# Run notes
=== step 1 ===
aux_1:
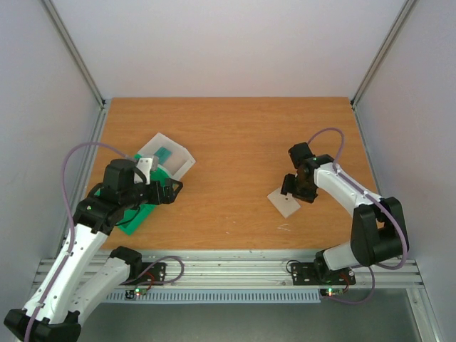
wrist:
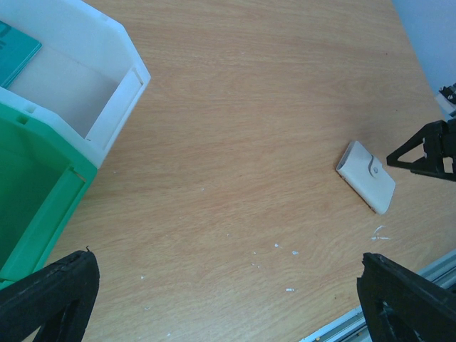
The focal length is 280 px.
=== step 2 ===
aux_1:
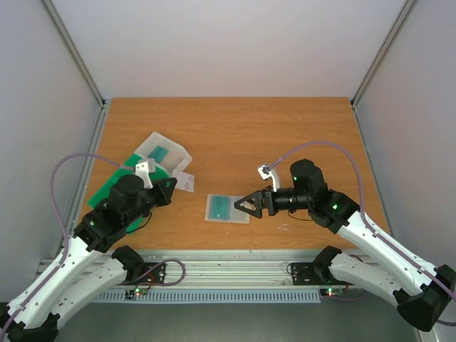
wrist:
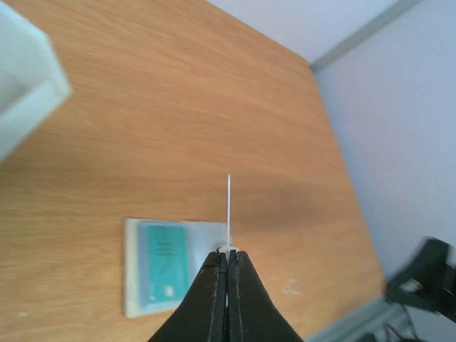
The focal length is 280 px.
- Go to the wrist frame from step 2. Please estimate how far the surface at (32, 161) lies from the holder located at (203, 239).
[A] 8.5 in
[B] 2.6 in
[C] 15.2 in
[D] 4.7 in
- A
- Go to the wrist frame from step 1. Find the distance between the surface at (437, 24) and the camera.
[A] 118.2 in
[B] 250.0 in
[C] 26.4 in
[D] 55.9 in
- C
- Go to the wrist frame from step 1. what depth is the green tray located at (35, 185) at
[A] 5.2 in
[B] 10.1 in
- B
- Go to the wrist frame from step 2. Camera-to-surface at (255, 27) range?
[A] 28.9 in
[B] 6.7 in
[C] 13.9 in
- A
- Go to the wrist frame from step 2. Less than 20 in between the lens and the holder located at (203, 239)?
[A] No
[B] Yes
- B
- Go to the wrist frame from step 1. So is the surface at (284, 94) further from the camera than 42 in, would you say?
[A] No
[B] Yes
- A
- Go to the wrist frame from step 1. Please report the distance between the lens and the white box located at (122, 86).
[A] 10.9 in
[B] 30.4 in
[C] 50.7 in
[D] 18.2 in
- A
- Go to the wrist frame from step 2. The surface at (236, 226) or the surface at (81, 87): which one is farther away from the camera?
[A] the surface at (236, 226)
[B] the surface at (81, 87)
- A
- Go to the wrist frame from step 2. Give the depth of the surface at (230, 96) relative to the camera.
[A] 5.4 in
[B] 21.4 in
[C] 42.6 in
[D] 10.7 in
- B
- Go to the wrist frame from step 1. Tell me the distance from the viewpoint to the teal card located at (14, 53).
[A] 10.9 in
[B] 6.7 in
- A
